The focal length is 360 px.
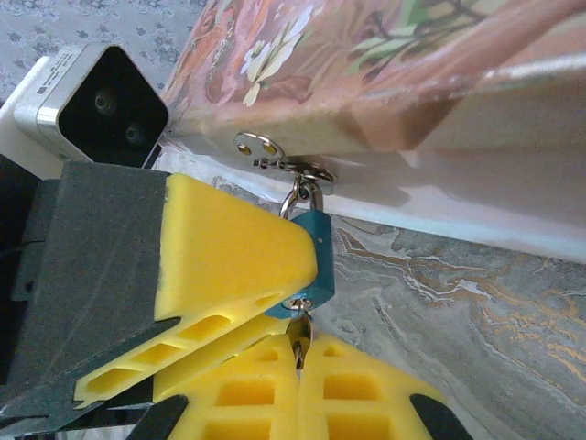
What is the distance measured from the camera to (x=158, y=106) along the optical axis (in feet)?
0.505

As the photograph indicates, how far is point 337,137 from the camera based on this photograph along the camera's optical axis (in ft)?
0.257

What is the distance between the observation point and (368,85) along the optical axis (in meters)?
0.065

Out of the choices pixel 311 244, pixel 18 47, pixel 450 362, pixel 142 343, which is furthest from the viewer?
pixel 18 47

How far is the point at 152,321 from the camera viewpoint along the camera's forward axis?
0.067 metres

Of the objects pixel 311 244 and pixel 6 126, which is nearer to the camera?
pixel 311 244

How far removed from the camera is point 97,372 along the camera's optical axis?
0.236 feet

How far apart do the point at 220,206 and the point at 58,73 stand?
0.093 metres

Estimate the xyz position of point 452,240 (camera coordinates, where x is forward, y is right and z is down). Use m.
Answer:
(0.133, 0.059, 0.008)

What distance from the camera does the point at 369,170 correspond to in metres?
0.097

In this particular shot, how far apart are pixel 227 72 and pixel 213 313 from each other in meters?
0.087

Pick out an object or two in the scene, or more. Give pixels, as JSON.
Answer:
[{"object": "key", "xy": [298, 332]}]

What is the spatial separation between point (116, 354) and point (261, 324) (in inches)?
1.76

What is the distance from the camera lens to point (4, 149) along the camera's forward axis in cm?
11.9

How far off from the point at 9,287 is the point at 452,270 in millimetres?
133

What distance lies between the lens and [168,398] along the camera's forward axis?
0.064 metres

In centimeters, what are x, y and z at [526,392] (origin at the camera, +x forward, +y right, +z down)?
(9.9, 6.5, 4.8)

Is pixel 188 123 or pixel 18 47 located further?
pixel 18 47
